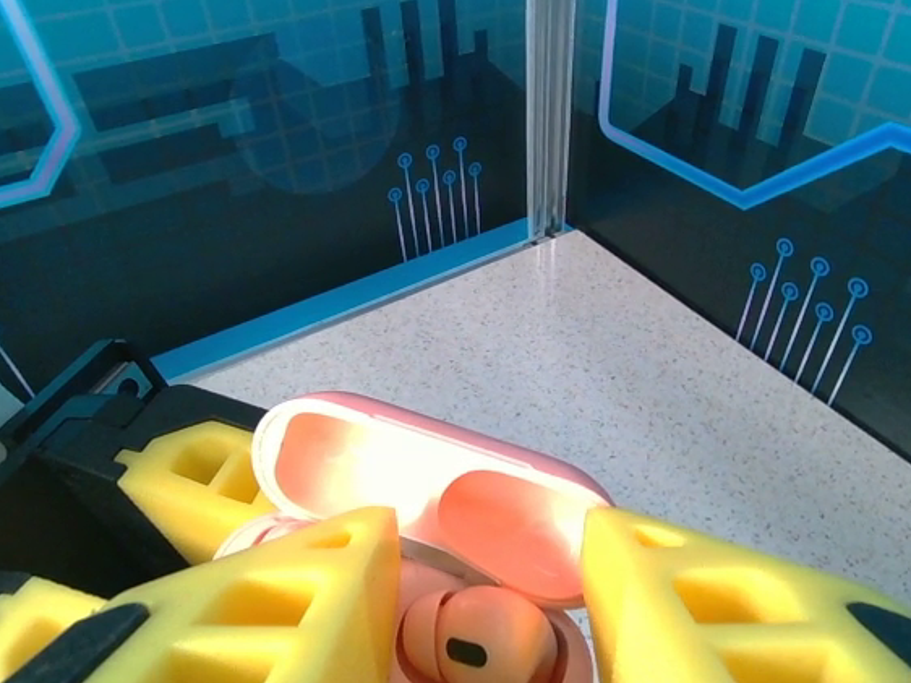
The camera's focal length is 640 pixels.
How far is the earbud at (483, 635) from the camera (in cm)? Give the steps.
Physical size: about 2.2 cm
Edges: (402, 635), (555, 635)
Size in pixels = 555 - 402 = 153 px
Depth = focal length * physical size / size in pixels = 640 * 2.2 / 153 = 9.2 cm
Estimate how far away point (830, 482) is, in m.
0.529
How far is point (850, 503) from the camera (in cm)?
51.2
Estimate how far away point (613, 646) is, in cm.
7.6
